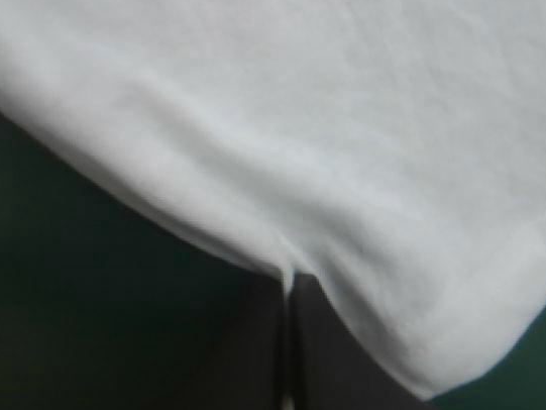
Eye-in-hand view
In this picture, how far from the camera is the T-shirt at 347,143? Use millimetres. 116 millimetres
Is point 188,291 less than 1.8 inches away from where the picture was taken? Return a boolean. False
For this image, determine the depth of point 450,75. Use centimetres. 11.6 centimetres
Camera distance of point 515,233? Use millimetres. 133 millimetres
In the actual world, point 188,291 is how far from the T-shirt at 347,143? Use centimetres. 4.9 centimetres
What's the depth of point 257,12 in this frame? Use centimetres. 10.2 centimetres
